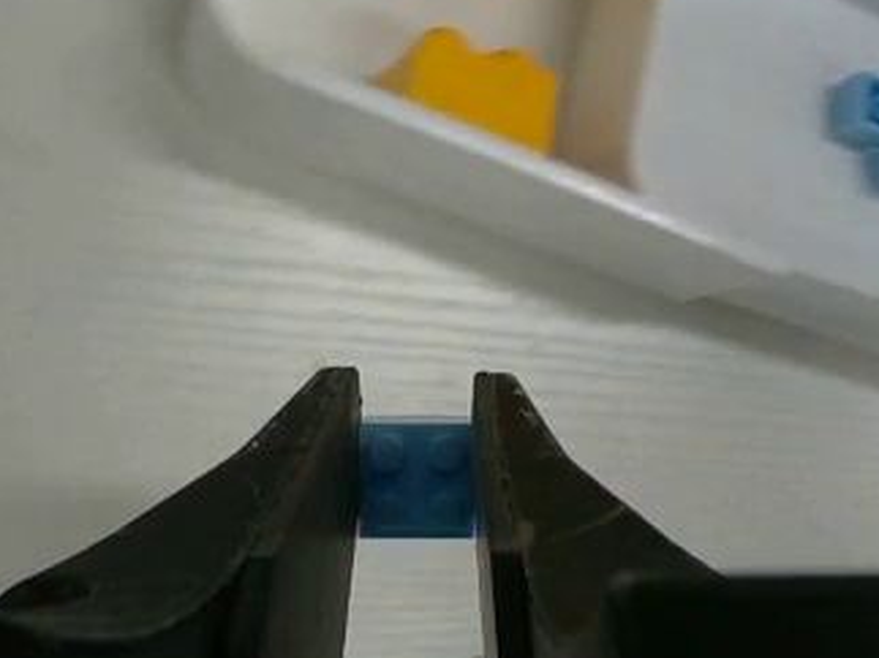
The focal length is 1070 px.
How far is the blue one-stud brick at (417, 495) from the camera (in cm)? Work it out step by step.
Actual span ≈ 1.6 cm
Edges: (417, 420), (417, 537)
Span in the image = 537 - 420 = 117 px
Depth = focal length * actual span / span in the image = 1070 * 1.6 / 117 = 14.6 cm
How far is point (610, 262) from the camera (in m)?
0.252
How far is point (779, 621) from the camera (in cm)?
3.3
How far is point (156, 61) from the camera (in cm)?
23.0
